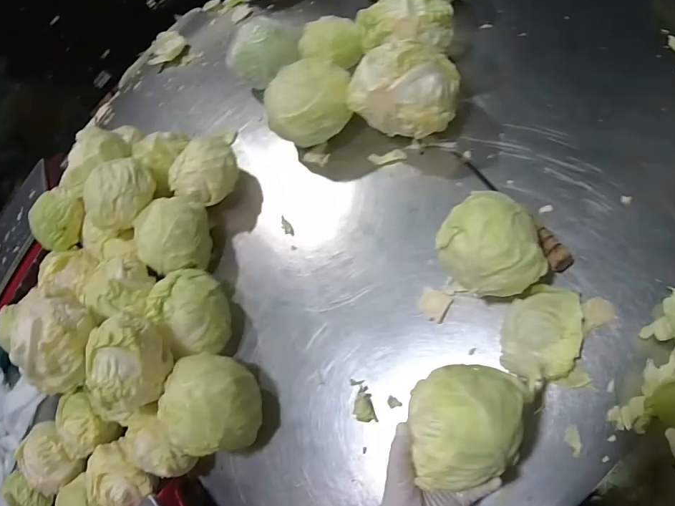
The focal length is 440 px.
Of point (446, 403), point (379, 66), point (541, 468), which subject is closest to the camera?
point (446, 403)

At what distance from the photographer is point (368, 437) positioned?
1.592 ft

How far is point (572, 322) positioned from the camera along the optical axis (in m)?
0.420

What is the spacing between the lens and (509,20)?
2.269ft

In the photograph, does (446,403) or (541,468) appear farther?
(541,468)

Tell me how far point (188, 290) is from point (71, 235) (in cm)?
35.1

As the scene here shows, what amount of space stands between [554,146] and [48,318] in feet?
2.343

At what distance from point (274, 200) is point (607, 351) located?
51.2cm

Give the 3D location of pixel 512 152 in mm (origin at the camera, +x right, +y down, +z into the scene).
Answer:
(234, -143, 562)

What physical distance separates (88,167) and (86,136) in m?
0.062

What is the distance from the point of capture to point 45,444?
1.996 feet

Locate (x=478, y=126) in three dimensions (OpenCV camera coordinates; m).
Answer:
(0.197, -0.189, 0.603)

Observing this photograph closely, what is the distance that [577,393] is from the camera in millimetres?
405

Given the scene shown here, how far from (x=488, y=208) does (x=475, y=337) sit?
153 mm

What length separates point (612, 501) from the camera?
679 millimetres

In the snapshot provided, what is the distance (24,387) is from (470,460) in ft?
3.540

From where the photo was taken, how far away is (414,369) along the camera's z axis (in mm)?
493

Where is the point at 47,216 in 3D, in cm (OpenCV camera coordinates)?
(-53.3, -8.4, 67.7)

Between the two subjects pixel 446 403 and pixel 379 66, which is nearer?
pixel 446 403

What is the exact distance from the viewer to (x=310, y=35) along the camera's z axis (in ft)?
2.284

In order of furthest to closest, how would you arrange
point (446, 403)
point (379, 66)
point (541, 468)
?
point (379, 66) → point (541, 468) → point (446, 403)

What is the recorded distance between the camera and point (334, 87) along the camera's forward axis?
0.601 meters
